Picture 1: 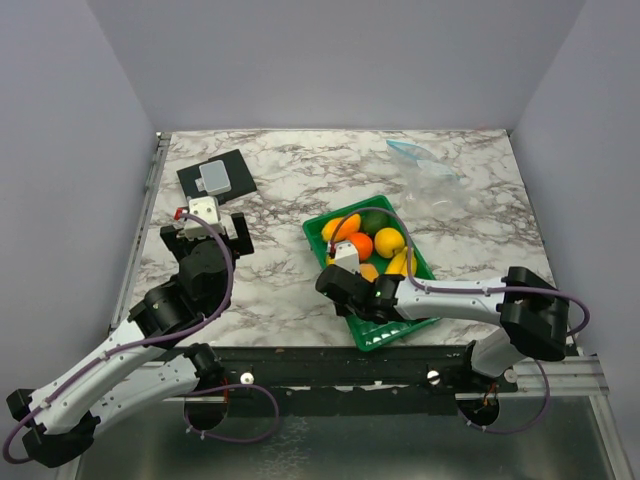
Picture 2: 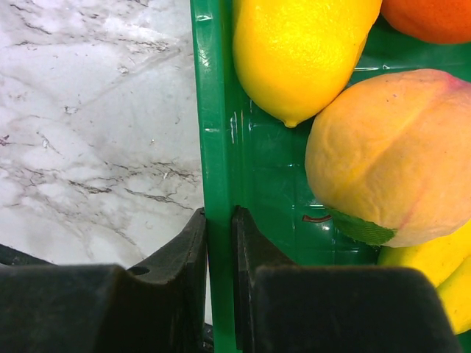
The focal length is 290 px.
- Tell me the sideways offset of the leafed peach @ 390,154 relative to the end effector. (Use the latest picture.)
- Right: 2.5 inches
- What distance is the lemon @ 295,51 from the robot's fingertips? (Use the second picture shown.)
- 3.3 inches
